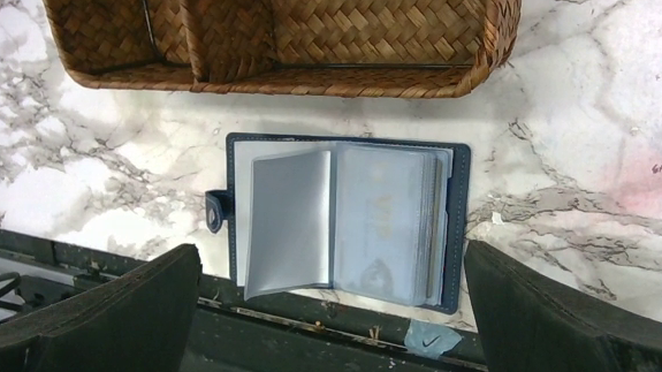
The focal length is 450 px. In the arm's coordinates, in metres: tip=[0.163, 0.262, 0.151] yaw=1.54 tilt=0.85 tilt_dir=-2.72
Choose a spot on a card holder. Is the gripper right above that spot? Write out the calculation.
Card holder: at (220, 200)
Going straight down, the gripper lands at: (436, 203)
Gap right in the image: about -0.134 m
Gap up in the image: about -0.002 m
Image right, in the arm's axes = (cos(yaw), sin(yaw)) = (cos(1.54), sin(1.54)) = (0.031, 1.000)
Image up, in the arm's axes = (-sin(yaw), cos(yaw)) = (-1.000, 0.031)
Move = gap right * image right + gap up * image up = -0.134 * (0.031, 1.000) + (-0.002) * (-1.000, 0.031) = (-0.002, -0.134) m
Target = tip + move = (0.163, 0.262) + (-0.002, -0.134) = (0.161, 0.128) m
Length of the move = sqrt((-0.002)^2 + (-0.134)^2) = 0.134 m
Lined up (within 0.02 m)? 0.134 >= 0.02, so no
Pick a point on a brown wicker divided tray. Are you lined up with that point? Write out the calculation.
Brown wicker divided tray: at (296, 5)
Going straight down, the gripper lands at: (436, 203)
Gap right in the image: about -0.091 m
Gap up in the image: about 0.119 m
Image right, in the arm's axes = (cos(yaw), sin(yaw)) = (cos(1.54), sin(1.54)) = (0.031, 1.000)
Image up, in the arm's axes = (-sin(yaw), cos(yaw)) = (-1.000, 0.031)
Move = gap right * image right + gap up * image up = -0.091 * (0.031, 1.000) + 0.119 * (-1.000, 0.031) = (-0.122, -0.087) m
Target = tip + move = (0.163, 0.262) + (-0.122, -0.087) = (0.041, 0.175) m
Length of the move = sqrt((-0.122)^2 + (-0.087)^2) = 0.150 m
Lined up (within 0.02 m)? 0.150 >= 0.02, so no
